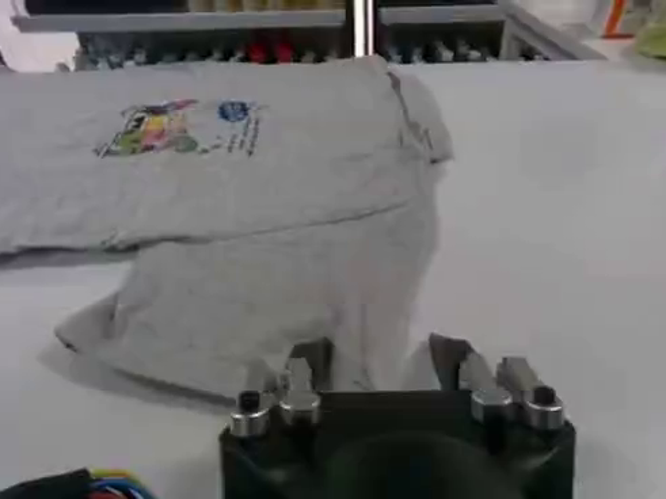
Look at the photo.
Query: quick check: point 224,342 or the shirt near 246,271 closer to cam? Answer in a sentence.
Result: In the depth comparison of point 224,342 and the shirt near 246,271, the closer one is point 224,342.
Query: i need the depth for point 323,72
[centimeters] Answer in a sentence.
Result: From where the picture was taken, point 323,72 is about 57.9 cm away.
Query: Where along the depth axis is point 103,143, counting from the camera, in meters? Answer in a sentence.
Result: Point 103,143 lies at roughly 0.455 m from the camera.
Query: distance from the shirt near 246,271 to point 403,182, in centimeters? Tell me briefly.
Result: Straight-line distance, the shirt near 246,271 to point 403,182: 15.2 cm.
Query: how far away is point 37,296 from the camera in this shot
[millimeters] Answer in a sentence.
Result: The depth of point 37,296 is 286 mm.
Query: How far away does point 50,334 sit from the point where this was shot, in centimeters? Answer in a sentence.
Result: The depth of point 50,334 is 26.0 cm.
